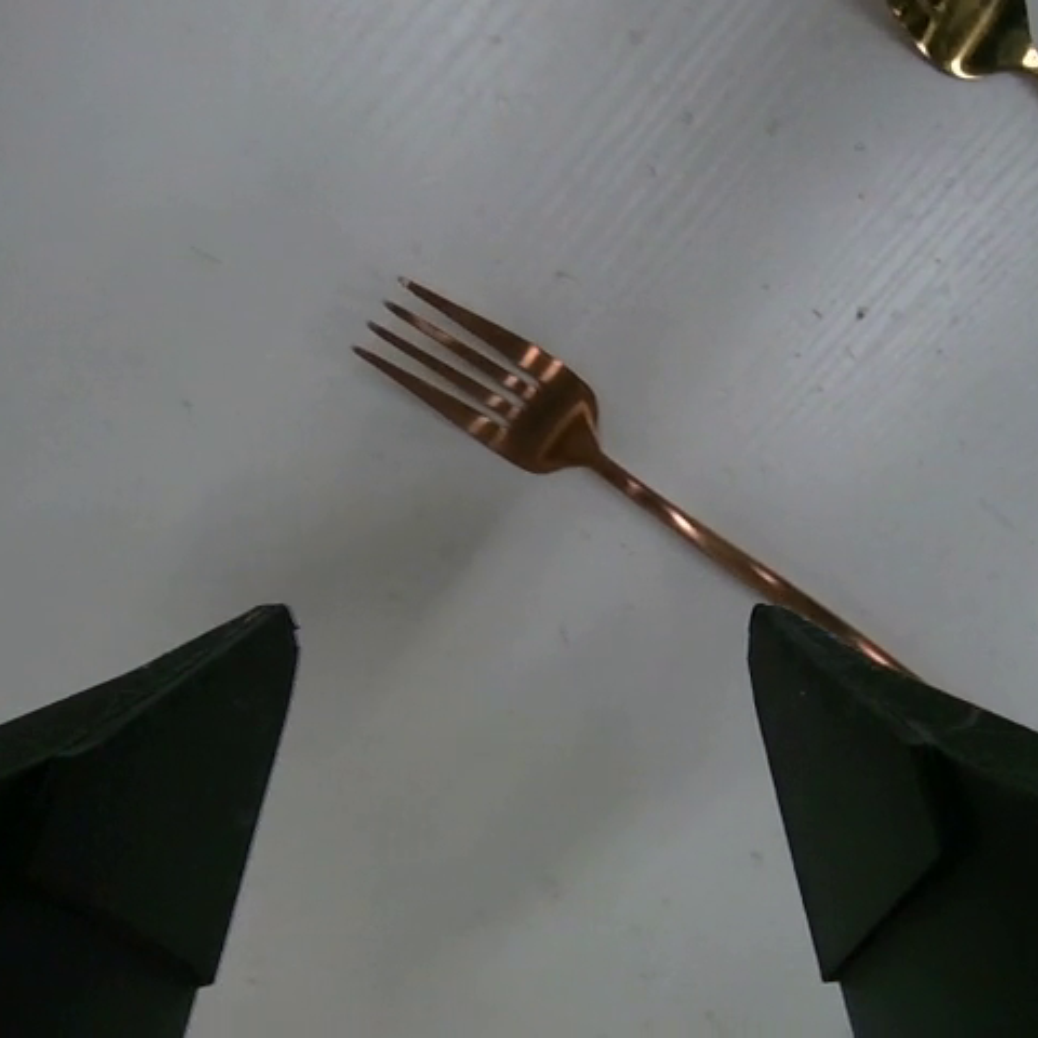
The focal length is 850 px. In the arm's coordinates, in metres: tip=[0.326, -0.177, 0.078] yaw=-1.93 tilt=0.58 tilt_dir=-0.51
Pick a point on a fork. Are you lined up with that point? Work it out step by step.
Fork: pixel (522, 401)
Where the gripper would land: (500, 512)
Gap right in the image ≈ 0.007 m
Gap up in the image ≈ 0.028 m
Image right, in the arm's axes = (cos(yaw), sin(yaw)) = (cos(-1.93), sin(-1.93)) = (-0.352, -0.936)
Image up, in the arm's axes = (-sin(yaw), cos(yaw)) = (0.936, -0.352)
Move = gap right × image right + gap up × image up = 0.007 × (-0.352, -0.936) + 0.028 × (0.936, -0.352) = (0.024, -0.016) m
Goal = tip + move = (0.326, -0.177) + (0.024, -0.016) = (0.350, -0.193) m
Length of the move = √(0.024² + (-0.016)²) = 0.029 m
Lined up (within 0.02 m)? 0.029 ≥ 0.02, so no
